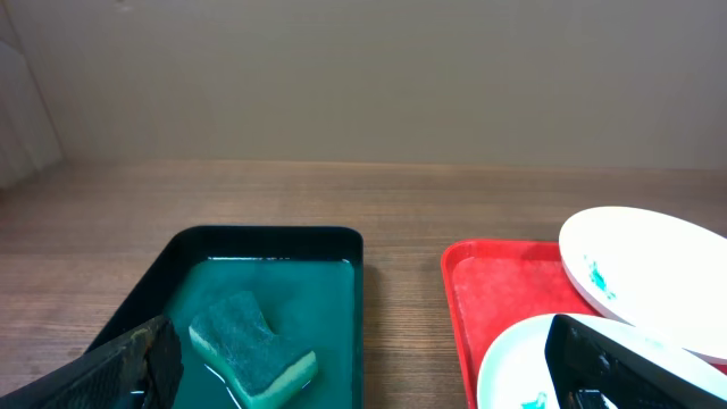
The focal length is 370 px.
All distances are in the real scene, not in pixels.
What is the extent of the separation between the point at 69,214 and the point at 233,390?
1.274 ft

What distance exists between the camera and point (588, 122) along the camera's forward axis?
1.884ft

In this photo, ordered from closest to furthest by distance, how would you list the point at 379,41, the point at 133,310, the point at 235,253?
the point at 133,310 < the point at 235,253 < the point at 379,41

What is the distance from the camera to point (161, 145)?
24.21 inches

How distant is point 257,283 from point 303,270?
0.046m

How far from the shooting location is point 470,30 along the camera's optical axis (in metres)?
0.511

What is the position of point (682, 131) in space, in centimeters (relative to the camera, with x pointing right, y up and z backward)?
(50.2, 11.8, -57.8)

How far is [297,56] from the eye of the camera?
536 mm

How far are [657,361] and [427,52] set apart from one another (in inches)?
17.38

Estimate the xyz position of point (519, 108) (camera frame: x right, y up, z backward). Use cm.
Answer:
(23.7, 15.0, -56.6)

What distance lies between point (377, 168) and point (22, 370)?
463 mm

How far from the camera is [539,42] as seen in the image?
0.517m

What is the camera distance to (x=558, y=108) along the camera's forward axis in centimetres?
56.5

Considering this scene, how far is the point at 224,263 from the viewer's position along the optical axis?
15.02 inches

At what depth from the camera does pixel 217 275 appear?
1.195 ft

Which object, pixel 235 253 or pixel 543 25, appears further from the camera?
pixel 543 25

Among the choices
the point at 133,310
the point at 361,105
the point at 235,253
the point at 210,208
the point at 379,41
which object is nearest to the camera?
the point at 133,310

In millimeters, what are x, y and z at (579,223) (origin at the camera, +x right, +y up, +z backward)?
(226, -19, -387)

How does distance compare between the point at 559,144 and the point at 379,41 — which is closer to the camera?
the point at 379,41

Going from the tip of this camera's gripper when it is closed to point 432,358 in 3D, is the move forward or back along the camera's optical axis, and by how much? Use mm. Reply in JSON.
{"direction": "forward", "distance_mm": 192}

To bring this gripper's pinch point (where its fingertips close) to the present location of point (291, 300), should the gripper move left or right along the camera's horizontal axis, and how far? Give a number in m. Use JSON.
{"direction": "left", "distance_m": 0.067}

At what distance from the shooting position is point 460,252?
0.391 m

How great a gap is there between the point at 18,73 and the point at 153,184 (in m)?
0.267

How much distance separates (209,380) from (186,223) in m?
0.240

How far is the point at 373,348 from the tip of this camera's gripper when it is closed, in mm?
216

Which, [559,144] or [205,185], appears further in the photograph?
[559,144]

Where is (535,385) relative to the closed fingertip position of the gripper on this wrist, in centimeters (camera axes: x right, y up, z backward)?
(12.4, -9.6, -16.9)
